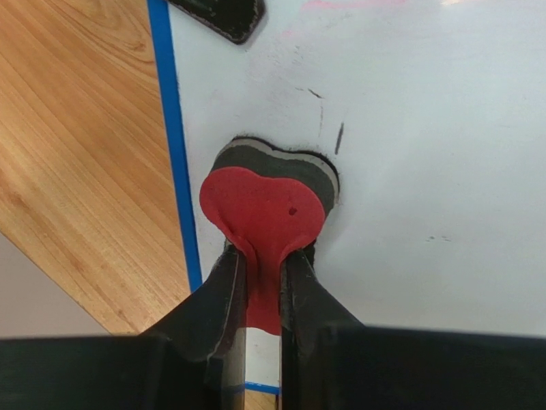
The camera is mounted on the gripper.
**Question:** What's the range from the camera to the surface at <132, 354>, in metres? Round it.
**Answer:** 0.04 m

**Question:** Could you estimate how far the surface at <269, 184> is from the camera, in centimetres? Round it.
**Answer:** 12 cm

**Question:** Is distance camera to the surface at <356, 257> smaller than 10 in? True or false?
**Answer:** true

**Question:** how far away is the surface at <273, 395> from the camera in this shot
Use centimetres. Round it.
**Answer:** 23 cm

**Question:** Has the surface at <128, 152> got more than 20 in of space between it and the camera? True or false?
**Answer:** false

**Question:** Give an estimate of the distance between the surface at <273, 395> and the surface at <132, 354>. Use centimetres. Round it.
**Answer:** 22 cm

